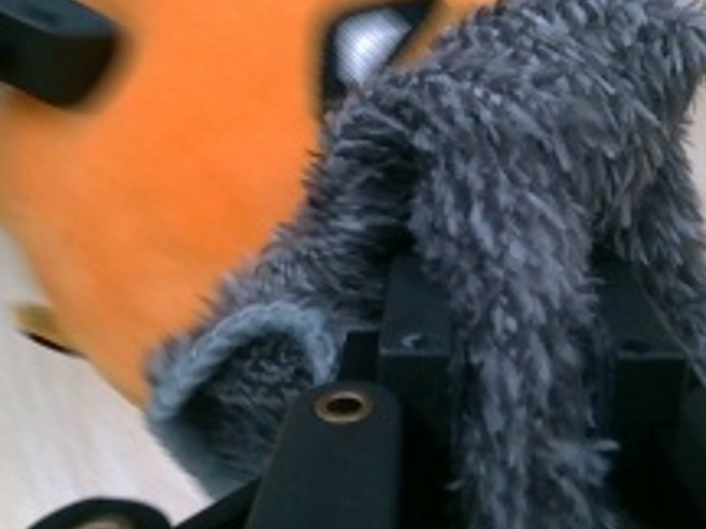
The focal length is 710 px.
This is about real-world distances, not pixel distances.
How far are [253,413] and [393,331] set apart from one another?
30 millimetres

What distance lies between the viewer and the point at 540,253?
0.247 feet

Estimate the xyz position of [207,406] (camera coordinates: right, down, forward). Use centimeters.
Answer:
(-1.9, 1.9, 9.9)

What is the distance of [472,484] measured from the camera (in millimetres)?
72

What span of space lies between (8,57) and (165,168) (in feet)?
0.131

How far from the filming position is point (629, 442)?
0.232 feet

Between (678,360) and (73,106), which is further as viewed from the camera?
(73,106)

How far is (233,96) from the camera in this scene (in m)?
0.102

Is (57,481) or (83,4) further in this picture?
(57,481)

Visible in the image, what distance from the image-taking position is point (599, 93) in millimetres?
79

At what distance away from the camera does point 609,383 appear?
0.070m

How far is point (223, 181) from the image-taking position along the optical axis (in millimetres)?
93

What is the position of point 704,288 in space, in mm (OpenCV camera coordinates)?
(49, 3, 94)

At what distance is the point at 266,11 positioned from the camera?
4.57 inches

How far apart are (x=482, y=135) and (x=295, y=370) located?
0.038 m

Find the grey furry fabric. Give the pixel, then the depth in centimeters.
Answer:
[524,177], 7.8 centimeters

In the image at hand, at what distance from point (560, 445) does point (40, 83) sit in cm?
9.8

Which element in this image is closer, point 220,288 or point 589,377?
point 589,377
